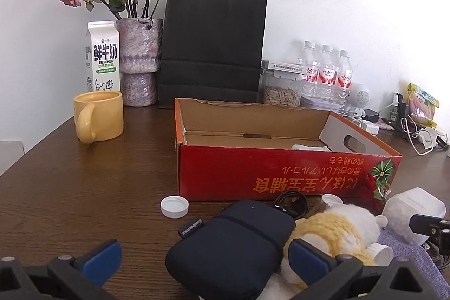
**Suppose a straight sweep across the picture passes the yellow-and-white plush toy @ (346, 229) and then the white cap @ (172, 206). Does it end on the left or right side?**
left

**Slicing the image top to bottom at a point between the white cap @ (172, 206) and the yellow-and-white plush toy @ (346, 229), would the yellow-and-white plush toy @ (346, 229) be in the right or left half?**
right

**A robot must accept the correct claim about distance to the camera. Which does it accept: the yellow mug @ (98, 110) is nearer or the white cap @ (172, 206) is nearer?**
the white cap is nearer

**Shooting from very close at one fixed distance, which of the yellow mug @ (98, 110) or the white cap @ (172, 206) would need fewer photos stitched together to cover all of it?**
the white cap

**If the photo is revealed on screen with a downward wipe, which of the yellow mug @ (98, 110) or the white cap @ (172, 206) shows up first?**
the yellow mug

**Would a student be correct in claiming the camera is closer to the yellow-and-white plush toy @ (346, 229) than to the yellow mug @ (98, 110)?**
yes

